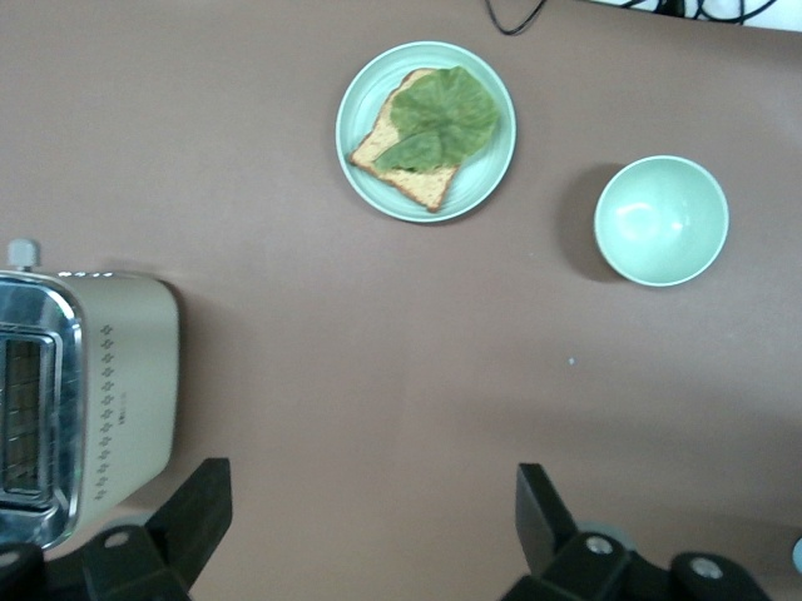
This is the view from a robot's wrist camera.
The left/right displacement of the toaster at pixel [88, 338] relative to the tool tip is 27.2 cm left.
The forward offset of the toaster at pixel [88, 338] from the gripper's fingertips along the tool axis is 26.6 cm.
